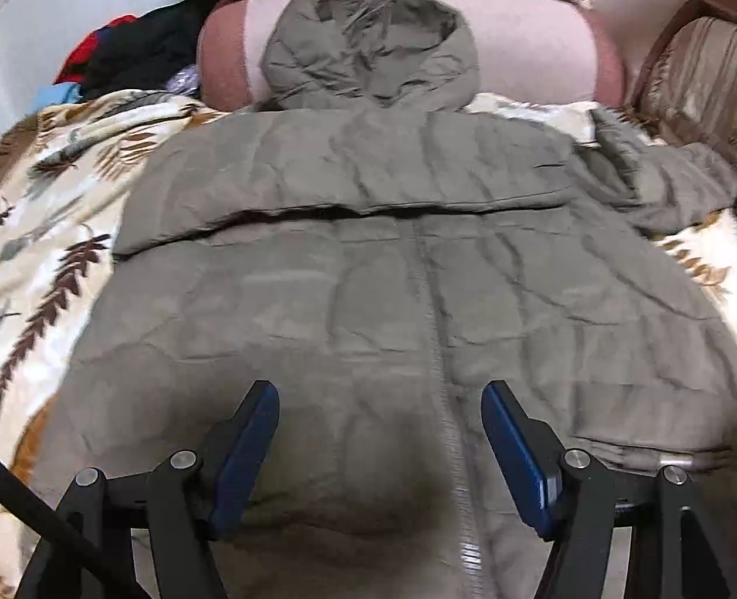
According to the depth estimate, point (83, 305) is 25.3 centimeters from the camera.
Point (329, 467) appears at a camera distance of 15.5 centimeters.
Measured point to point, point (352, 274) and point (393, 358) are 6.7 centimeters apart.
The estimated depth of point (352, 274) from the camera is 23.6 centimeters.
